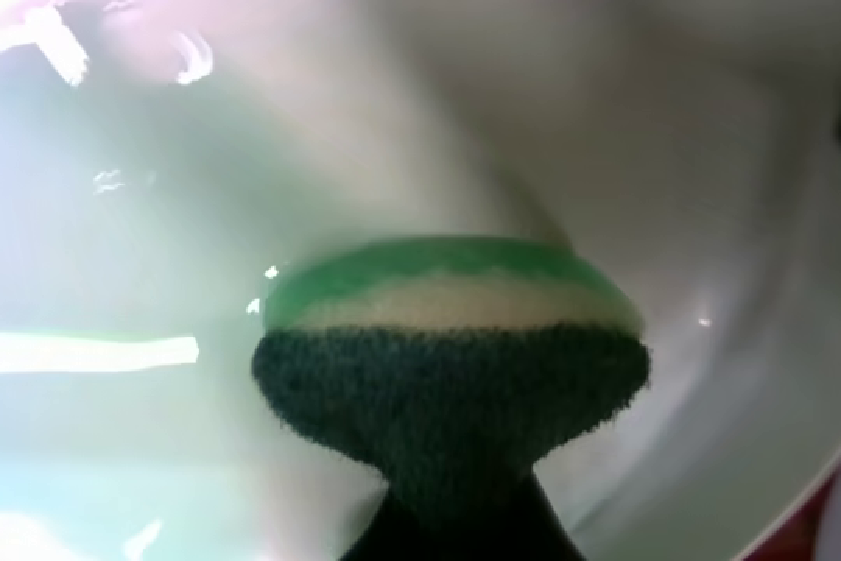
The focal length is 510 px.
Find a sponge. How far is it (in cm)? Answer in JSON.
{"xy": [452, 352], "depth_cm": 6.5}
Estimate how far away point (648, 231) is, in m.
0.09
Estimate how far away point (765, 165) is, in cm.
8.6
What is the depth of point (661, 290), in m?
0.09
